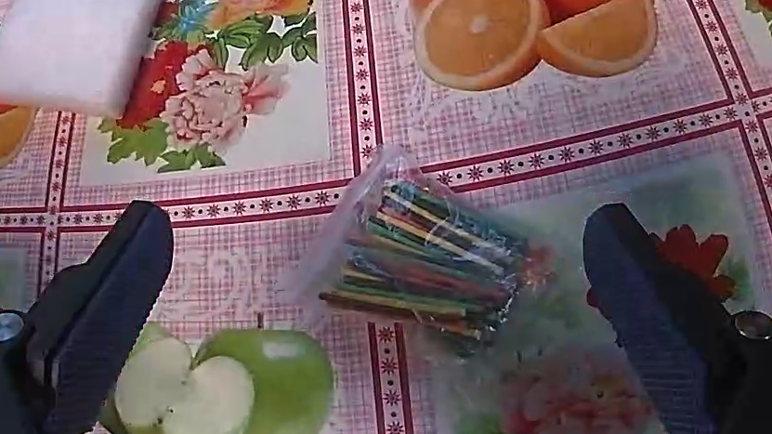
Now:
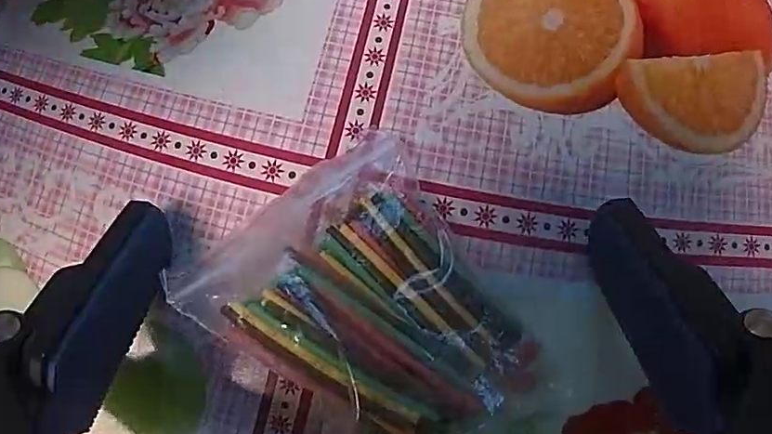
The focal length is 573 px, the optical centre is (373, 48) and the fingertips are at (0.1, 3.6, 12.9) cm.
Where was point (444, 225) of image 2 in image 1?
[447, 189]
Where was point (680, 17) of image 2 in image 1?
out of view
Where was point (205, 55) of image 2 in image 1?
[249, 140]
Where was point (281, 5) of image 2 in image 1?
[289, 88]
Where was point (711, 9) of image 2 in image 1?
out of view
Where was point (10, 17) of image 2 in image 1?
[90, 164]
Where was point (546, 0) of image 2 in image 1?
[470, 12]
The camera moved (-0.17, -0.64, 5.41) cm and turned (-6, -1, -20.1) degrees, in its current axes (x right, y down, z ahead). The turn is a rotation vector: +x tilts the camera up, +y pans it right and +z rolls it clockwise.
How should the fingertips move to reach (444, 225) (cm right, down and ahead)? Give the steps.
In image 1: (447, 189)
Lens distortion: small
Without the rotation = (447, 189) rotated by (6, 1, 20.1) degrees = (414, 146)
Disparity in y = 146 - 225 = -79 px
Pixels from centre = 146 - 48 = 98 px
Depth = (focal length * move down - pixels from centre * move ahead) / disparity = (573 * (-0.64) - 98 * 5.41) / (-79) = (-366.72 - 530.18) / (-79) = -896.9 / (-79) = 11.4 cm
Right of the camera ~ 1.5 cm
Down from the camera ~ 3.7 cm
From the fingertips = (right, down, depth) - fingertips = (1.5, 3.7, 11.4) - (0.1, 3.6, 12.9) = (1.4, 0.1, -1.5) cm
Would the fingertips close on that exact spot? yes
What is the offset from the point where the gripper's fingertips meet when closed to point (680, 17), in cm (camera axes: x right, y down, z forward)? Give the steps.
In image 1: out of view, so can't triangulate
Estimated depth ~ 13.5 cm
Right of the camera ~ 8.1 cm
Down from the camera ~ -0.8 cm
From the fingertips = (right, down, depth) - fingertips = (8.1, -0.8, 13.5) - (0.1, 3.6, 12.9) = (8.0, -4.4, 0.6) cm
Would the fingertips close on that exact spot? no
